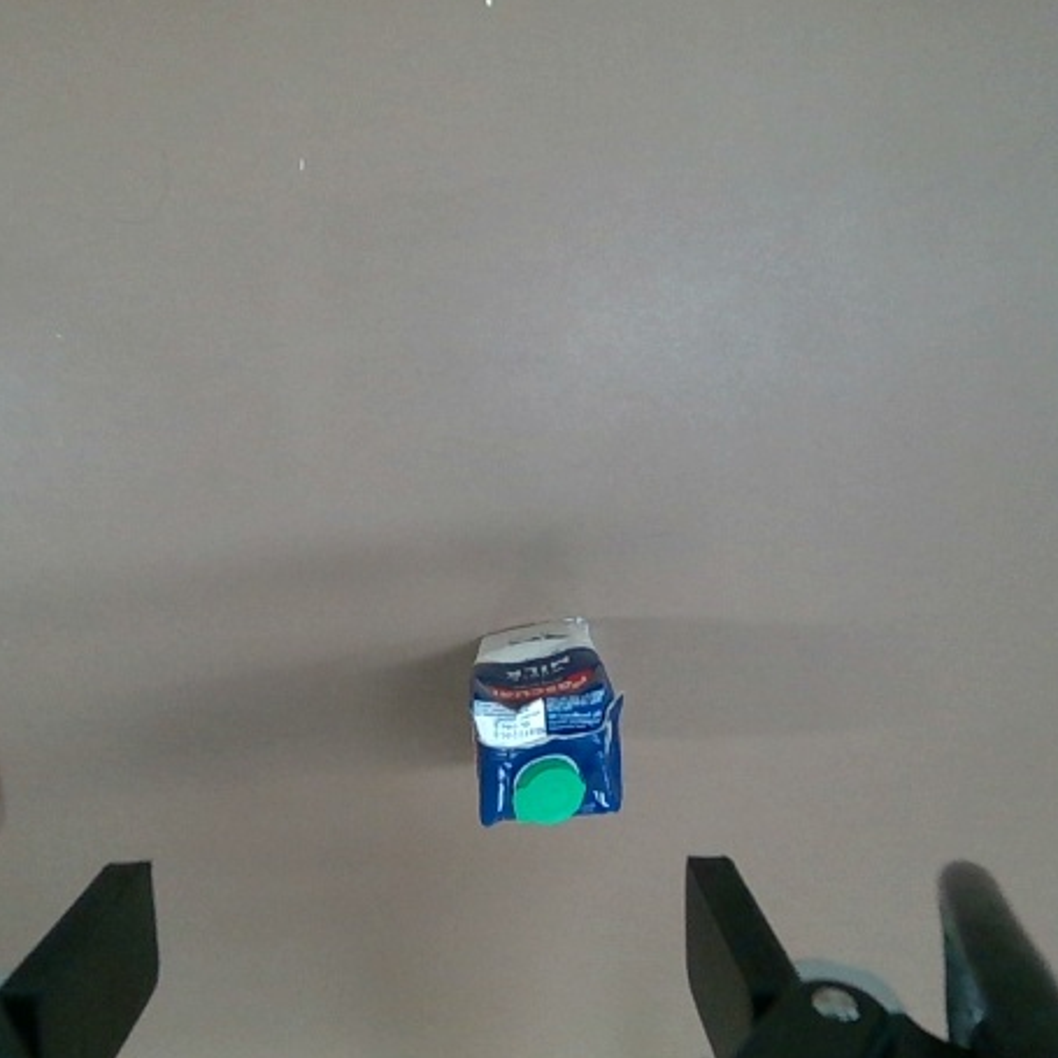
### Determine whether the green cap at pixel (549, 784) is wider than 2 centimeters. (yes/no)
Yes

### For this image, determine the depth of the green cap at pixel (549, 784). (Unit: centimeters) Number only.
42.2

